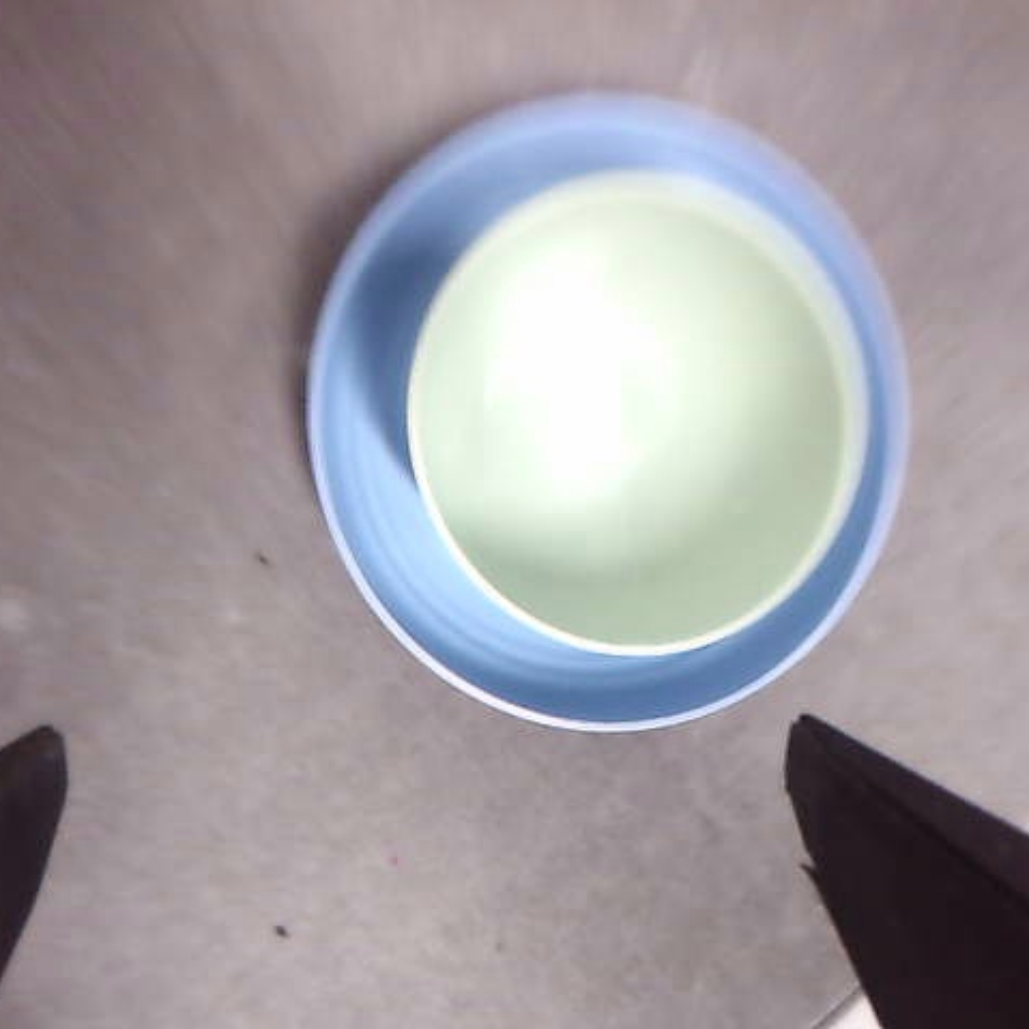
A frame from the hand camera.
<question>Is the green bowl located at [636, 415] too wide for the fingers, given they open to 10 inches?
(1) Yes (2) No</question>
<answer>(2) No</answer>
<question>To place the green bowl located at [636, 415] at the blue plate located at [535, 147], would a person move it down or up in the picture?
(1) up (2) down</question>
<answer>(1) up</answer>
